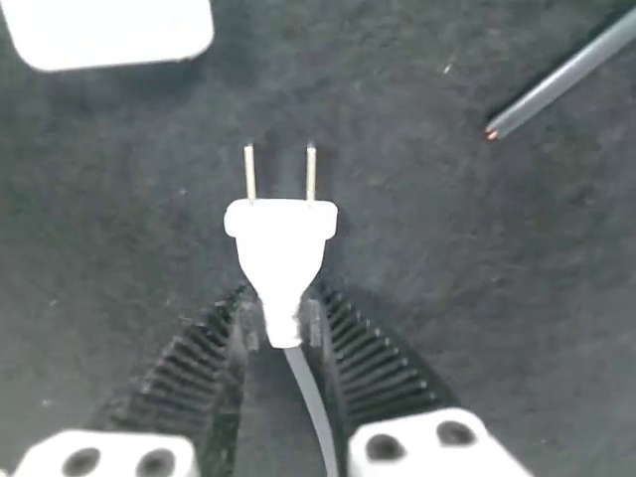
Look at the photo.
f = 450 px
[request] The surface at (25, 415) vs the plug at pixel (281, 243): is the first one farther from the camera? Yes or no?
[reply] yes
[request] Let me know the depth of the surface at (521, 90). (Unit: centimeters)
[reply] about 9.3 cm
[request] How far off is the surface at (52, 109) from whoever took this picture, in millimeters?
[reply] about 95 mm
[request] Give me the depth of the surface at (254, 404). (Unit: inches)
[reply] about 5.3 in
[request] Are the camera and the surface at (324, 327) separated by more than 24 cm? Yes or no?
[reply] no
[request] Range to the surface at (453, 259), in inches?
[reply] about 4.4 in
